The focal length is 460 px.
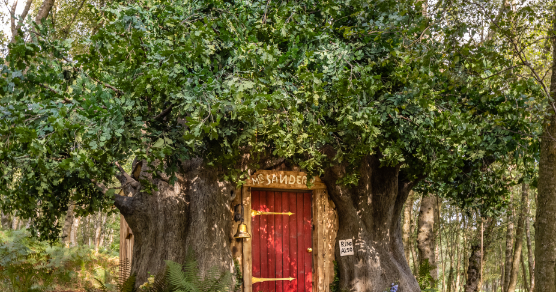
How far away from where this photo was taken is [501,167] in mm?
8518

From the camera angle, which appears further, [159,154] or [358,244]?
[358,244]

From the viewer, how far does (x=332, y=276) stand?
348 inches

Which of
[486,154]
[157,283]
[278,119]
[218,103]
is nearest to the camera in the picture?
[218,103]

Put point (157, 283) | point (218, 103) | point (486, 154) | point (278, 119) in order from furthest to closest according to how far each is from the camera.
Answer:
point (486, 154) > point (157, 283) > point (278, 119) > point (218, 103)

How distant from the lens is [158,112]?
5.95 m

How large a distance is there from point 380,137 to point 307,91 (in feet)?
6.26

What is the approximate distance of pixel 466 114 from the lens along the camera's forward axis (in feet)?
19.9

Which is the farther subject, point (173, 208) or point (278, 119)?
point (173, 208)

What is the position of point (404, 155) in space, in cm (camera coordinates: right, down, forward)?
(219, 17, 799)

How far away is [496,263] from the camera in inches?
1433

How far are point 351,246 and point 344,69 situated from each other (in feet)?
12.1

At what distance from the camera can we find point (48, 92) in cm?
556

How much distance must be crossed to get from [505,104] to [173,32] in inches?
209

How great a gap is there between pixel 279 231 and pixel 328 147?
1.92 metres

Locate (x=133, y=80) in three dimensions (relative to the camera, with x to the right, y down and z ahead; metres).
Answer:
(-1.75, -0.79, 5.51)

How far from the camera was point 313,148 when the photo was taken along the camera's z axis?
689 cm

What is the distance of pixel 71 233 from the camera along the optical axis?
73.0ft

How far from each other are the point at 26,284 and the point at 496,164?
10.7m

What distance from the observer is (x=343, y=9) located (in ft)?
24.9

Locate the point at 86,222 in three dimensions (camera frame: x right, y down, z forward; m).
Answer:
(-13.28, 5.26, 31.38)

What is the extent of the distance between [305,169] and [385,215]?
215cm

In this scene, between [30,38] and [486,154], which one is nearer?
[30,38]
